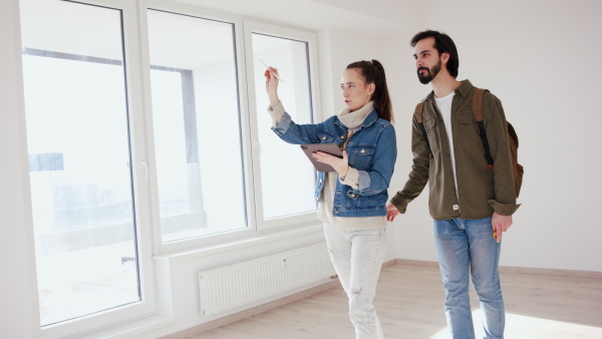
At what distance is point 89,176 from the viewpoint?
3201mm

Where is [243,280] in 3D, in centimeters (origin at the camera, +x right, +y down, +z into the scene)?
(-41, 79, 377)

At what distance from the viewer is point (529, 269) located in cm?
466

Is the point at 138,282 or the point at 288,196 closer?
the point at 138,282

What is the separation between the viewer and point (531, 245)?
4.66 meters

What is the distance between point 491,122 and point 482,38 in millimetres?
3118

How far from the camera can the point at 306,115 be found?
16.0 ft

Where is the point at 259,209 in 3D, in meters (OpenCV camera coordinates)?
(-0.33, 0.31, 4.22)

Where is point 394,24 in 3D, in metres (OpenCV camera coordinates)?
(0.88, -1.36, 4.97)

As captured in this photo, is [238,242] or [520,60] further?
[520,60]

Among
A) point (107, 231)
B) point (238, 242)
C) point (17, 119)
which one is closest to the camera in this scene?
point (17, 119)

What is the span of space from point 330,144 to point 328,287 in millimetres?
2785

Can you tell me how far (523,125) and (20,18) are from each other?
3919 millimetres

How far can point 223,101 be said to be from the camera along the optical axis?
4.07 meters

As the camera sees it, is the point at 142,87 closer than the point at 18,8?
No

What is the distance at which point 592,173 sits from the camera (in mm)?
4336

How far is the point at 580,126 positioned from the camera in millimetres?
4375

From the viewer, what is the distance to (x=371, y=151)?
2.19 metres

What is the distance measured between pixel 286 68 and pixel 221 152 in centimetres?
112

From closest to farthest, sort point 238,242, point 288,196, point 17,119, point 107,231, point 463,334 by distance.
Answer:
point 463,334 → point 17,119 → point 107,231 → point 238,242 → point 288,196

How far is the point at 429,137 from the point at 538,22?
2.93 meters

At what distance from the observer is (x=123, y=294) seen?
11.0 ft

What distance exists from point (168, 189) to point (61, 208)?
76cm
